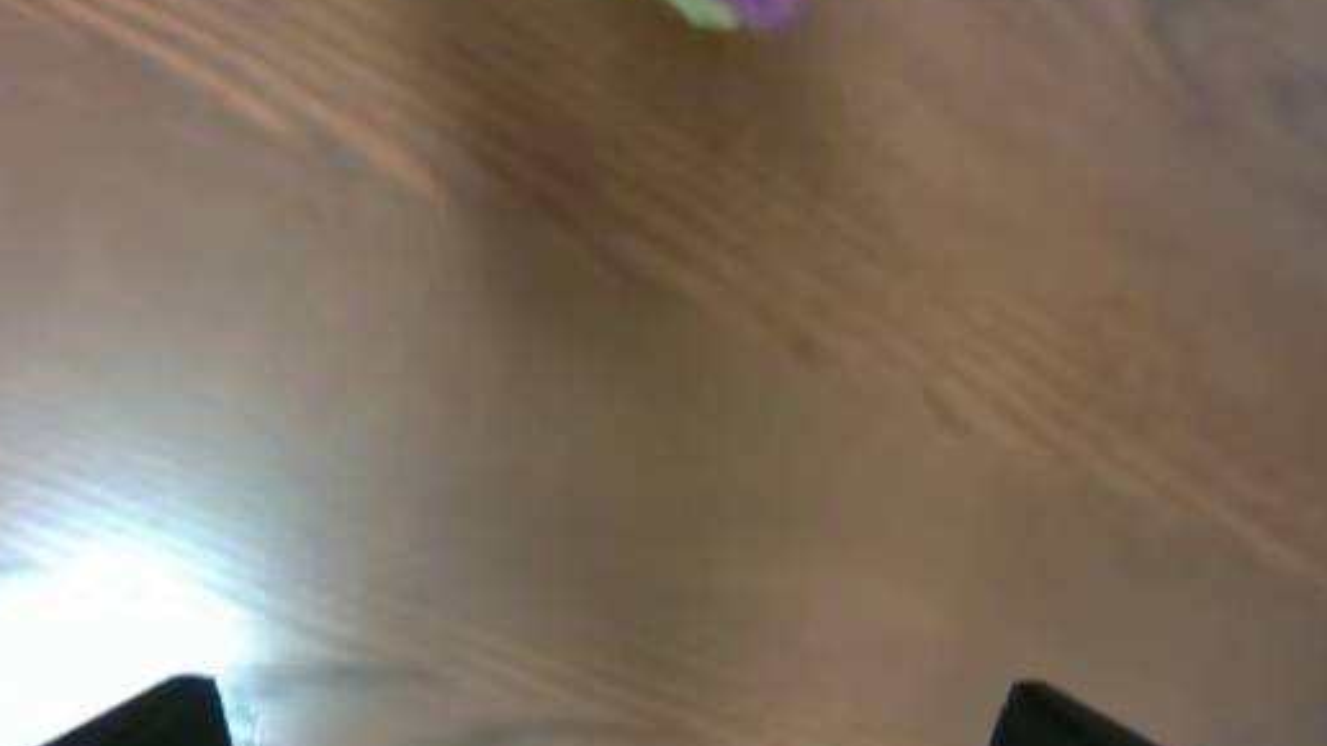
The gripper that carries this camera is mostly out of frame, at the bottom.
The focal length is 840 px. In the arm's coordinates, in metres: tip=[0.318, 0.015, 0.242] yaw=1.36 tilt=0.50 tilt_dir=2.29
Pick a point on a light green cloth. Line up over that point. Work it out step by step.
Light green cloth: pixel (705, 11)
Going straight down, the gripper lands at: (400, 474)
Gap right in the image ≈ 0.120 m
Gap up in the image ≈ 0.190 m
Image right, in the arm's axes = (cos(yaw), sin(yaw)) = (cos(1.36), sin(1.36)) = (0.209, 0.978)
Image up, in the arm's axes = (-sin(yaw), cos(yaw)) = (-0.978, 0.209)
Move = gap right * image right + gap up * image up = 0.120 * (0.209, 0.978) + 0.190 * (-0.978, 0.209) = (-0.161, 0.157) m
Goal = tip + move = (0.318, 0.015) + (-0.161, 0.157) = (0.157, 0.172) m
Length of the move = sqrt((-0.161)^2 + 0.157^2) = 0.225 m
Already lined up (within 0.02 m)? 0.225 >= 0.02, so no
